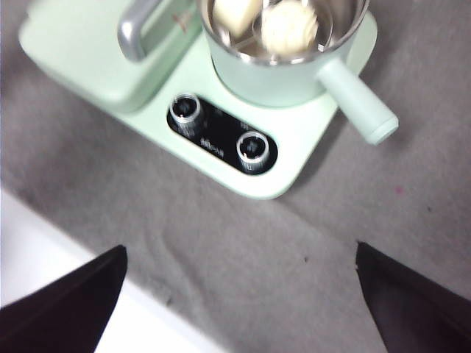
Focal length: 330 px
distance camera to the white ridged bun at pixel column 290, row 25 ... 31.9 cm.
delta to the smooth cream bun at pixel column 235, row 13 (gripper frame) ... Left by 0.6 cm, up by 10.2 cm, forward by 25.9 cm.
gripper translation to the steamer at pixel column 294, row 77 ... Right by 4.8 cm, up by 4.6 cm, forward by 21.1 cm.
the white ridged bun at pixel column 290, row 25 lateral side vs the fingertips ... Right.
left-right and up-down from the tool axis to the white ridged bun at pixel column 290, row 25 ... Right by 4.6 cm, up by 9.1 cm.
